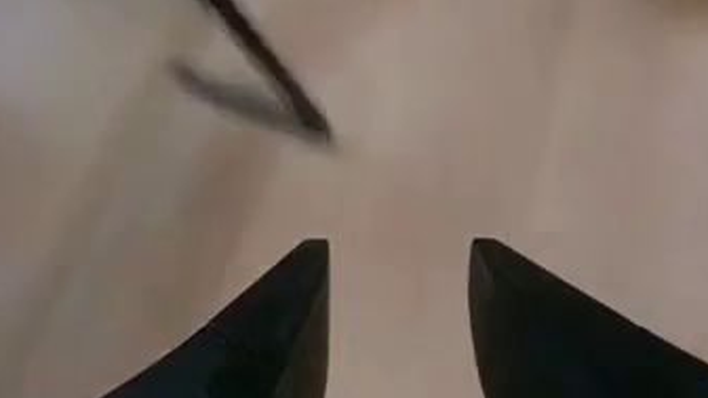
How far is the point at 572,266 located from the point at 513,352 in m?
0.245

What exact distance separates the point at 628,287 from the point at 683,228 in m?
0.037

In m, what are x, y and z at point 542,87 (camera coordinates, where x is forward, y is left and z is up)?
(0.350, -0.097, 0.058)

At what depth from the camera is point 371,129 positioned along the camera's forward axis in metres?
0.366

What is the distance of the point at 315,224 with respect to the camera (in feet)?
1.172

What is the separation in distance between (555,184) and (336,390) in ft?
0.470

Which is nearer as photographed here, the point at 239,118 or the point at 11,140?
the point at 11,140

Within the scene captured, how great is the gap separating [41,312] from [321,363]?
1.101 ft

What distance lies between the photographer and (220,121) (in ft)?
1.287

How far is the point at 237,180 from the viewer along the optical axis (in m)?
0.377

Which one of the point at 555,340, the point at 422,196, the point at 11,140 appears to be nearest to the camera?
the point at 555,340

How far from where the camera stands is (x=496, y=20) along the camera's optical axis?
1.211 ft

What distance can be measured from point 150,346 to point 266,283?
0.293m

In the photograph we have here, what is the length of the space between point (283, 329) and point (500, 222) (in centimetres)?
27.1

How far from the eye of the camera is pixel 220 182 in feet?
1.243

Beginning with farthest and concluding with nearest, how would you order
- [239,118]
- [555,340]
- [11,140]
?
[239,118] → [11,140] → [555,340]

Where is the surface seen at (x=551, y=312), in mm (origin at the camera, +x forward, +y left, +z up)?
(80, -22, -13)

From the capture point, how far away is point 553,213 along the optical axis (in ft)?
1.078

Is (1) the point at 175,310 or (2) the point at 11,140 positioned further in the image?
(1) the point at 175,310

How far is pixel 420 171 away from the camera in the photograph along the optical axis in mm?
352

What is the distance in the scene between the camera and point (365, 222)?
351 millimetres

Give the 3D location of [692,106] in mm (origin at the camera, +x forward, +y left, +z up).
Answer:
(328, -162, 45)

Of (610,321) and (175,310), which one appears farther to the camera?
(175,310)
